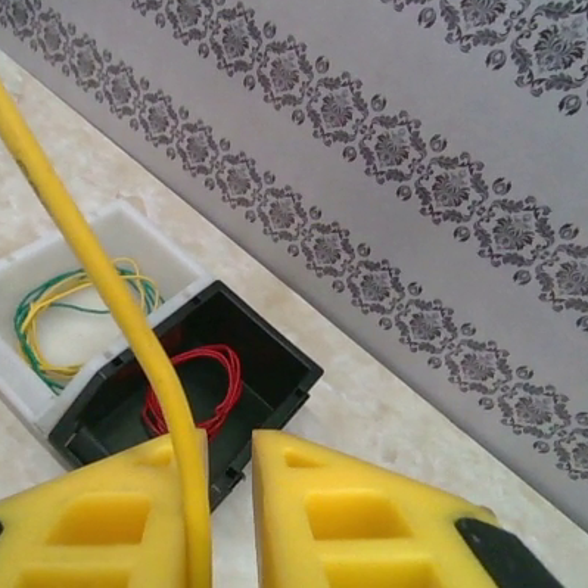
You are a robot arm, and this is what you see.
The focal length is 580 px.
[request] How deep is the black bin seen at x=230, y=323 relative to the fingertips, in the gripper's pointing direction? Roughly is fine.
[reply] approx. 0.36 m
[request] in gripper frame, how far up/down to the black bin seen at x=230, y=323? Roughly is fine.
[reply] down by 0.21 m
